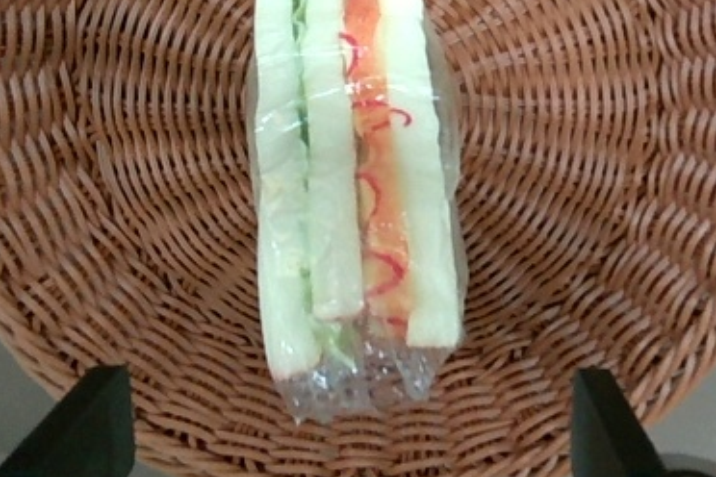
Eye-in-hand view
Question: Camera-to-reddish-brown woven basket at (x=639, y=54) range? Give it in m.
Answer: about 0.274 m

Question: I need to know which of the round brown wicker basket at (x=659, y=16) and the wrapped sandwich at (x=355, y=141) is closer to the gripper fingertips.
Answer: the wrapped sandwich

Question: what correction lines the end effector up with the reddish-brown woven basket at (x=639, y=54)? horizontal and vertical
Give it in m.
Answer: right 0.096 m, up 0.065 m

